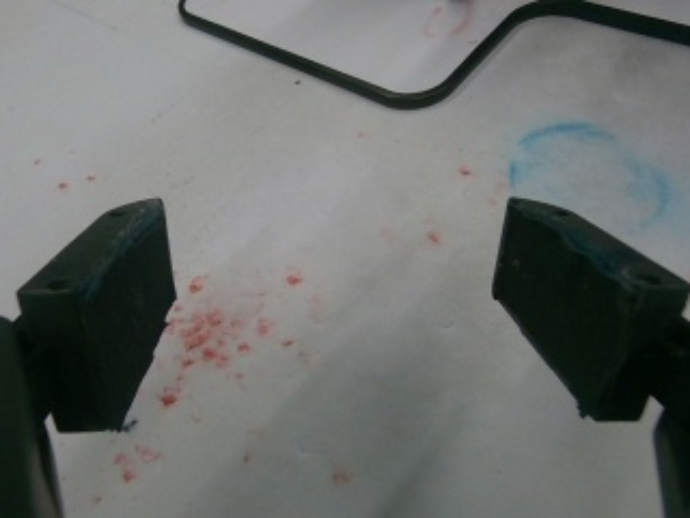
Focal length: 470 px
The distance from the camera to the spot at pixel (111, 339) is 7.2 centimeters.
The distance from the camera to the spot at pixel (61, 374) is 6.7 centimeters.
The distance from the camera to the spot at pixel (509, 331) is 13.0 centimeters.
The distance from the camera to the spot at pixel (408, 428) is 11.8 centimeters.
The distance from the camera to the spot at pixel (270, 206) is 16.2 centimeters.
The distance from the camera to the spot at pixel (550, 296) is 9.3 centimeters.
